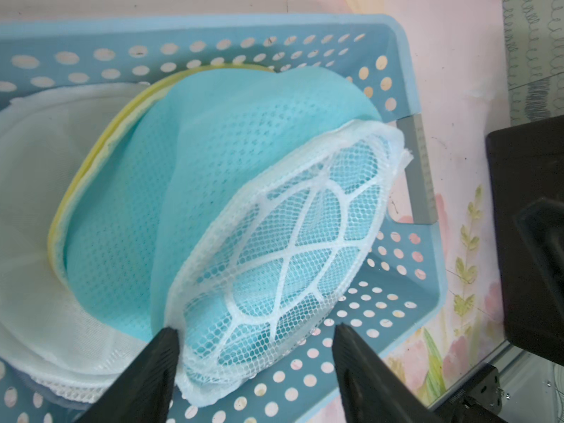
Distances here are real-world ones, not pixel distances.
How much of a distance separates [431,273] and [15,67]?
283mm

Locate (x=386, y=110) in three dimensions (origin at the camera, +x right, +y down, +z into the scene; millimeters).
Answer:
(81, -75, 197)

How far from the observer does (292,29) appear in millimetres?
141

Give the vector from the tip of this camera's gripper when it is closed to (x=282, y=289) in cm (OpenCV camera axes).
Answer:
(1.0, -1.2, 2.4)

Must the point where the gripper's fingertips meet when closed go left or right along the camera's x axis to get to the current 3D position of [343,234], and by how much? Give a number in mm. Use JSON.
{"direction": "right", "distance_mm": 43}

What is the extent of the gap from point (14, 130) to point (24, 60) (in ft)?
0.094

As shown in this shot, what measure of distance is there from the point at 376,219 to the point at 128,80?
0.160 m

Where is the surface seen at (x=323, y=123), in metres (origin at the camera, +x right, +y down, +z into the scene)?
(0.016, -0.033, 0.097)

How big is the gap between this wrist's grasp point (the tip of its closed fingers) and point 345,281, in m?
0.074

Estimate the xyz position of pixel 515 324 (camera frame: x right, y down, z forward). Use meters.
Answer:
(0.372, 0.170, 0.433)

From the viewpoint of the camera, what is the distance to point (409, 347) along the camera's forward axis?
33.0 centimetres

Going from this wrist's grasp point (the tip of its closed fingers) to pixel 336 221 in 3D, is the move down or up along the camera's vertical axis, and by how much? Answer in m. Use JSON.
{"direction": "up", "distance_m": 0.044}

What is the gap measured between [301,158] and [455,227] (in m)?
0.375

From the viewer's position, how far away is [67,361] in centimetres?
10.8

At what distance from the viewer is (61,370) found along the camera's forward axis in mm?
106

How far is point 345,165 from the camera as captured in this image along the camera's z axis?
11.2cm

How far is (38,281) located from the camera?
0.340 ft

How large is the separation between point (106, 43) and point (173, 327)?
0.119 meters

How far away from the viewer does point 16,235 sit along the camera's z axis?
9.8 centimetres

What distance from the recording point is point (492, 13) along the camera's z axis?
0.410 metres

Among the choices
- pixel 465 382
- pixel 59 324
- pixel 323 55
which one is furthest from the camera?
pixel 465 382

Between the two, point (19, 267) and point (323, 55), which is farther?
point (323, 55)

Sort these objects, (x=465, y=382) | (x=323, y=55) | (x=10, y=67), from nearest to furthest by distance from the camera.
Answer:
(x=10, y=67) → (x=323, y=55) → (x=465, y=382)

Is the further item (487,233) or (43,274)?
(487,233)

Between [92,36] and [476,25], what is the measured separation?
51.2cm

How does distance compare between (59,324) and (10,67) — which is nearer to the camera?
(10,67)

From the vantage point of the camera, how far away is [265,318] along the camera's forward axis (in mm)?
118
